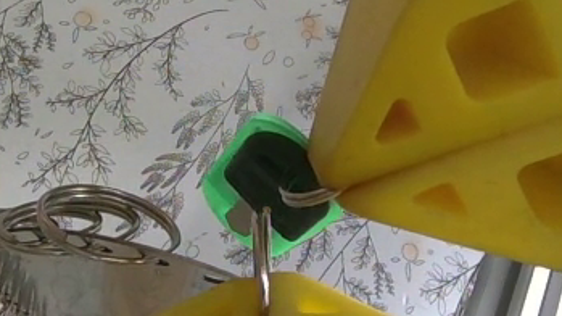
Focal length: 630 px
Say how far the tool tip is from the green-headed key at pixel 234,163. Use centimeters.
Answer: about 2.3 cm
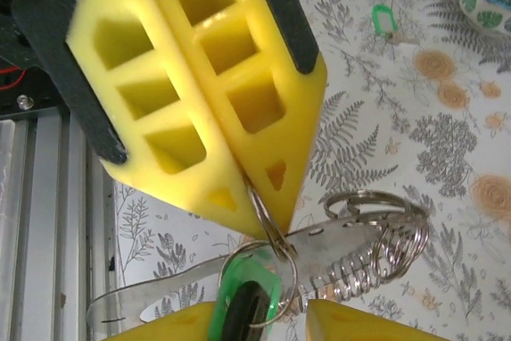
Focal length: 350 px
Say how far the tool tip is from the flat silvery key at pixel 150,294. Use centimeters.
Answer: about 18.0 cm
